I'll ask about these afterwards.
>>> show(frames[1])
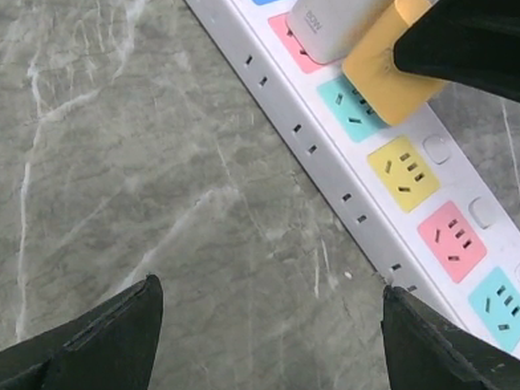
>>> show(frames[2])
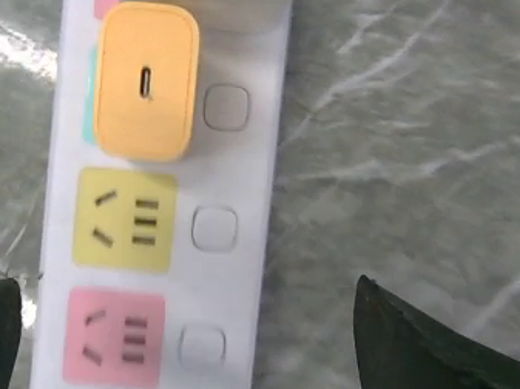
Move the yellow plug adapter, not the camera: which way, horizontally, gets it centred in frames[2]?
right
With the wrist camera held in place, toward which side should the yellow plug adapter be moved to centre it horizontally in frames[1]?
left
